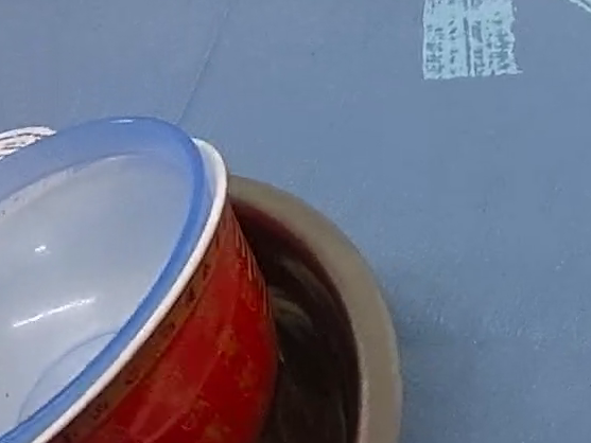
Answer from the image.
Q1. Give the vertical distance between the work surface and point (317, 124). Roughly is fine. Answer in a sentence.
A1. Its height is 0 in.

